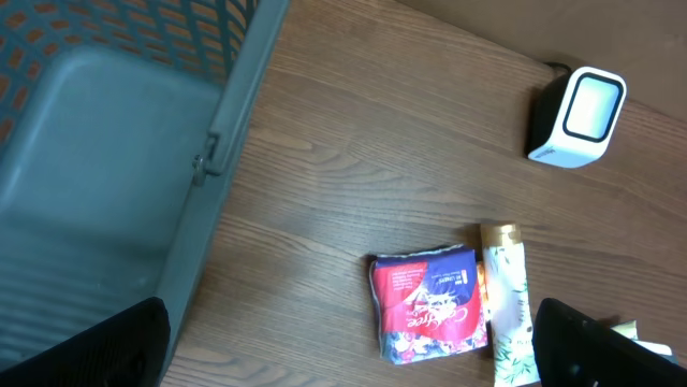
The lateral shift required before the jaws line up with the gold cap at pixel x=499, y=234 is 195 millimetres to the right.
The approach-axis offset between the TCP and the gold cap at pixel x=499, y=234 is 303 millimetres.
